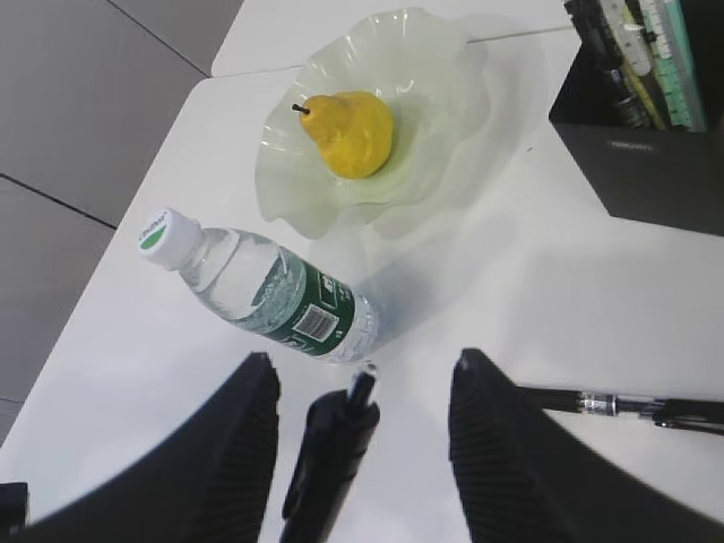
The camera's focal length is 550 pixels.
Please report the distance between the lens and the spot at pixel x=436, y=97. In mm, please. -> about 474mm
Work out which of the spot at pixel x=235, y=464 and the spot at pixel x=675, y=292 is closer to the camera. -> the spot at pixel x=235, y=464
How far from the camera would you say the pear is, in mm? -> about 449mm
